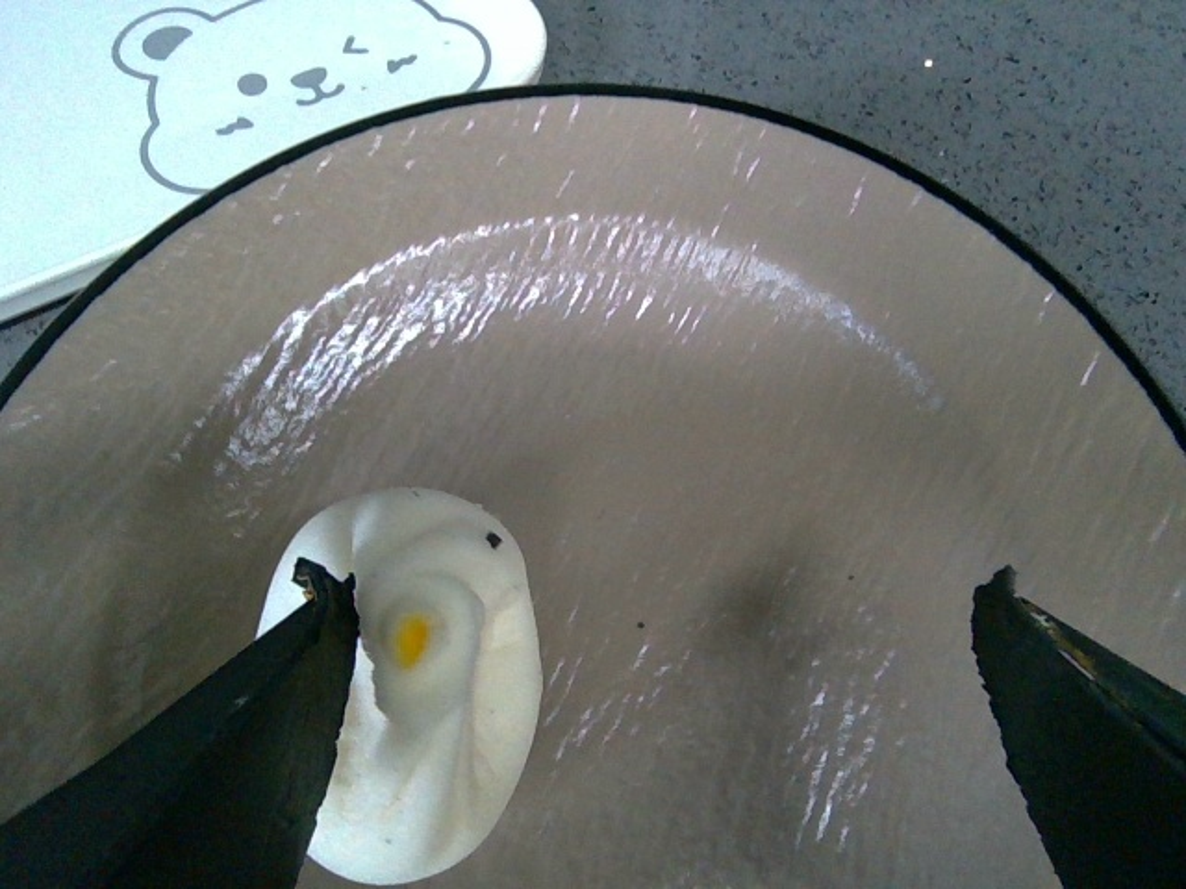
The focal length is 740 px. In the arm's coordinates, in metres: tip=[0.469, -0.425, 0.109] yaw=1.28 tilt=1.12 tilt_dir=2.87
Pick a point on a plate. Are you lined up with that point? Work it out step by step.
Plate: pixel (764, 393)
Spot straight below the gripper: (642, 693)
Gap right in the image ≈ 0.028 m
Gap up in the image ≈ 0.061 m
Image right, in the arm's axes = (cos(yaw), sin(yaw)) = (cos(1.28), sin(1.28)) = (0.287, 0.958)
Image up, in the arm's axes = (-sin(yaw), cos(yaw)) = (-0.958, 0.287)
Move = gap right × image right + gap up × image up = 0.028 × (0.287, 0.958) + 0.061 × (-0.958, 0.287) = (-0.050, 0.044) m
Goal = tip + move = (0.469, -0.425) + (-0.050, 0.044) = (0.419, -0.381) m
Distance to move = √((-0.050)² + 0.044²) = 0.067 m
Lined up (within 0.02 m)? 0.067 ≥ 0.02, so no
